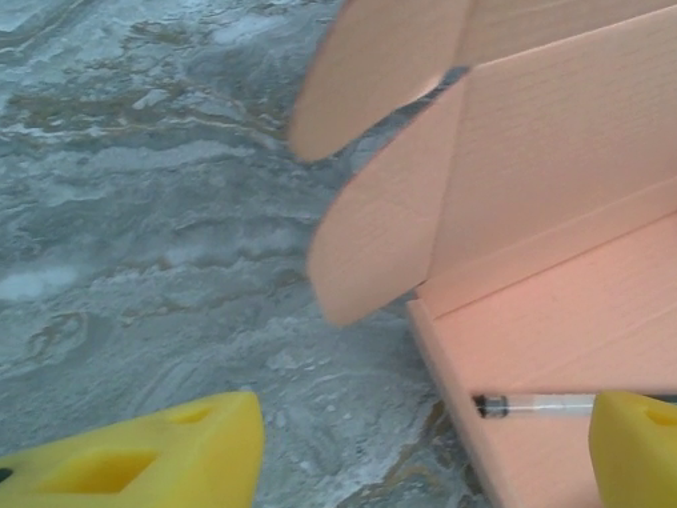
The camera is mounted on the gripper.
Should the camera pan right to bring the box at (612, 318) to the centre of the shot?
yes
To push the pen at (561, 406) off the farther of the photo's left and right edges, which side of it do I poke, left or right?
right
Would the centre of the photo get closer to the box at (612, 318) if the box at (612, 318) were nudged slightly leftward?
yes
